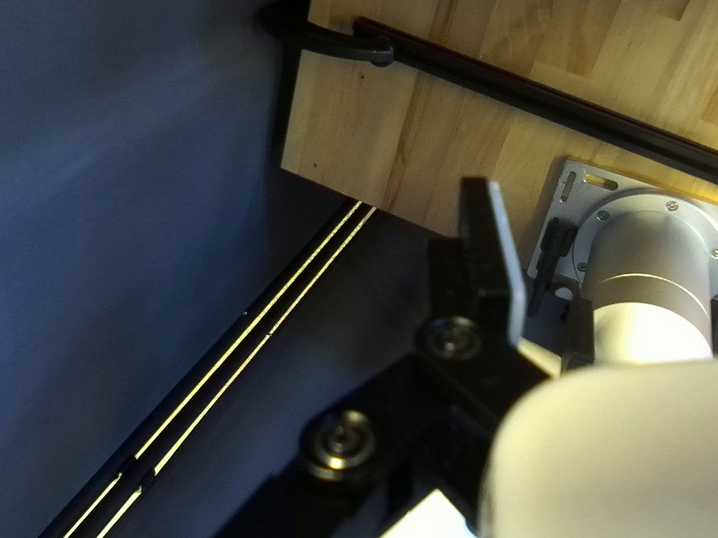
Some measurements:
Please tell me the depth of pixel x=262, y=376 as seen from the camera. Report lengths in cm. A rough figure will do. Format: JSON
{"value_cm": 84}
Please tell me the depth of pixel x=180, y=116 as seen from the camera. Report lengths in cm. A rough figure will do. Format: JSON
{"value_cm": 55}
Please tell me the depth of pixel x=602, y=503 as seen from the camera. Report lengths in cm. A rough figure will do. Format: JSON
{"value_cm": 7}
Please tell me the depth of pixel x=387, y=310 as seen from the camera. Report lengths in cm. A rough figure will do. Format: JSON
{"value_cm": 95}
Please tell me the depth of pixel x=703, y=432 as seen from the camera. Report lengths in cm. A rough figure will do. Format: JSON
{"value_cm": 7}
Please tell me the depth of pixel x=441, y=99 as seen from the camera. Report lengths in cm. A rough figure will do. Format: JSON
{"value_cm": 62}
